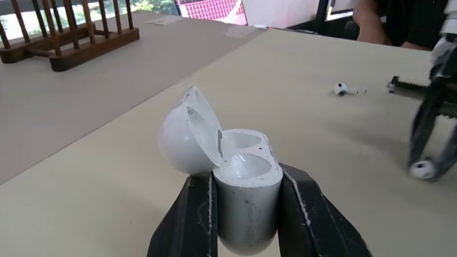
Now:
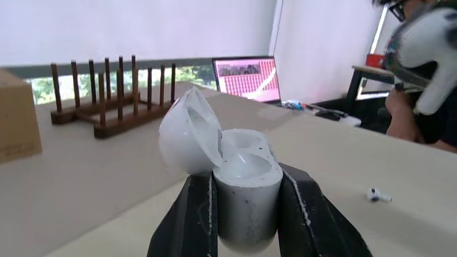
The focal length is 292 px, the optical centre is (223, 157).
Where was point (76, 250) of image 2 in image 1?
[51, 165]
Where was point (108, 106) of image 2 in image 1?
[62, 40]
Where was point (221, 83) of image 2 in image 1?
[182, 12]
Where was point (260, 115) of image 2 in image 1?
[226, 34]
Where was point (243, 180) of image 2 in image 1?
moved
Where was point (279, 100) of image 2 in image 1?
[246, 24]
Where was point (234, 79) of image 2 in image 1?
[196, 6]
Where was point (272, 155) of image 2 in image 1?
on the gripper
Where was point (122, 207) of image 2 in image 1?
[92, 125]
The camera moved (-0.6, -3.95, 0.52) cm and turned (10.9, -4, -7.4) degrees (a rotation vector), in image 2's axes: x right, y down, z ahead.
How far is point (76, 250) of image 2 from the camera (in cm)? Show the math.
In image 1: (51, 165)
Lens distortion: small
Corrected for the turn = (51, 165) rotated by (-10.9, 4, 7.4) degrees = (72, 199)
Shift in y = 199 − 250 = -51 px
Pixels from centre = 199 − 157 = 42 px
Depth = (focal length × move down − pixels from centre × move ahead) / shift = (292 × (-3.95) − 42 × 0.52) / (-51) = (-1153.4 − 21.84) / (-51) = -1175.24 / (-51) = 23.0 cm
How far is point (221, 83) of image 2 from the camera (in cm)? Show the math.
In image 1: (182, 12)
Lens distortion: small
Corrected for the turn = (182, 12) rotated by (-10.9, 4, 7.4) degrees = (219, 74)
Shift in y = 74 − 83 = -9 px, too small to triangulate
Depth ≈ 102.9 cm
